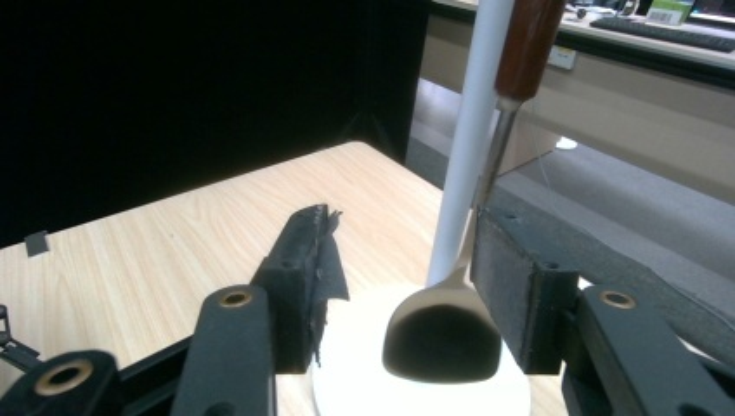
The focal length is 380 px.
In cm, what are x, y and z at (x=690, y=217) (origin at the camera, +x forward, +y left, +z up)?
(165.7, -143.6, -4.4)

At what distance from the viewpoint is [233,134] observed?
1.30m

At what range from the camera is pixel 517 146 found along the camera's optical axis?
1.82m

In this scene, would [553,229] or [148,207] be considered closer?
[148,207]

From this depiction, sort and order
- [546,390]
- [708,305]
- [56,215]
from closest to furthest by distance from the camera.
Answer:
[546,390], [56,215], [708,305]

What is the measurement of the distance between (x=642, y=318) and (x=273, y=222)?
0.52 m

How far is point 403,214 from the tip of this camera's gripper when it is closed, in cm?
47.5

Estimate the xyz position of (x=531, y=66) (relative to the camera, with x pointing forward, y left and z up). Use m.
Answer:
(0.137, -0.060, 0.052)

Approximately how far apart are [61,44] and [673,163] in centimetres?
182.6

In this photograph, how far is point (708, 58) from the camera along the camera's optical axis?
803 mm

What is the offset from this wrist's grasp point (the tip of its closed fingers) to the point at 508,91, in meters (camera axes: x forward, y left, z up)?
(0.033, -0.046, 0.052)

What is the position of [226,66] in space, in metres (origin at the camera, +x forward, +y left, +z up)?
(1.165, 0.436, 0.438)

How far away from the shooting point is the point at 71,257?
1.558ft

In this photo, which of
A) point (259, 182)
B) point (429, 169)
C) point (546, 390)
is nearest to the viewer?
point (546, 390)

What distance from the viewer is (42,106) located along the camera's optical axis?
919 mm

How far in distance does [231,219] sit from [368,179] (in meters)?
0.24

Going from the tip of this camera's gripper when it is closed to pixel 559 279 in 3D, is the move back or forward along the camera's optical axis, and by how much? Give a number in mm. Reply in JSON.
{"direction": "back", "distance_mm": 43}

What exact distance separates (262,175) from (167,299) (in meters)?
0.27

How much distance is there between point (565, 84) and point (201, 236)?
4.837ft

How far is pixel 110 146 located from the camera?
3.481 ft

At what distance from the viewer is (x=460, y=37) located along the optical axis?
1676 mm

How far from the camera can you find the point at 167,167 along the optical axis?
1211 mm

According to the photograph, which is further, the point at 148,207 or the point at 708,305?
the point at 708,305

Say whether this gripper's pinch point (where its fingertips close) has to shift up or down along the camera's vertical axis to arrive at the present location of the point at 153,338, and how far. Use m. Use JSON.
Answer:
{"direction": "down", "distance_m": 0.130}

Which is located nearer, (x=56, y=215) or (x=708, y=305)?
(x=56, y=215)

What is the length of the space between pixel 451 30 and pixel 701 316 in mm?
1443

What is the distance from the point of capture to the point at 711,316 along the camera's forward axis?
123.3 cm
